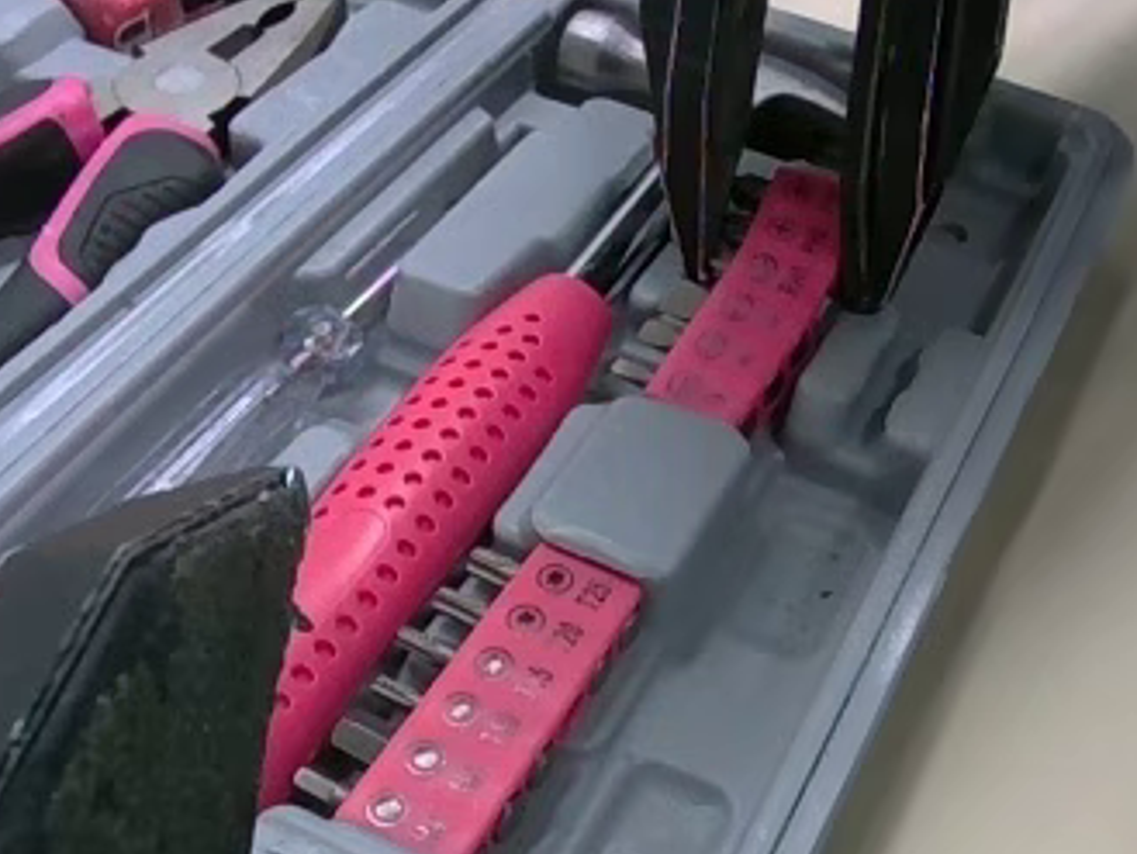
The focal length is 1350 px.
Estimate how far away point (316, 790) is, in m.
0.156
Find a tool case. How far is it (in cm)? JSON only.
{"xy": [426, 167], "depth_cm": 23.3}
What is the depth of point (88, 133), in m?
0.230
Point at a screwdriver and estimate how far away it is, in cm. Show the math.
Location: (426, 478)
Edges: (378, 428), (491, 513)
Apparent size = sqrt((491 - 378)^2 + (513 - 428)^2) = 141 px
Actual size ≈ 2.0 cm
Distance from the camera = focal length * actual size / apparent size = 1350 * 2.0 / 141 = 19.1 cm
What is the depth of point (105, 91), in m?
0.238
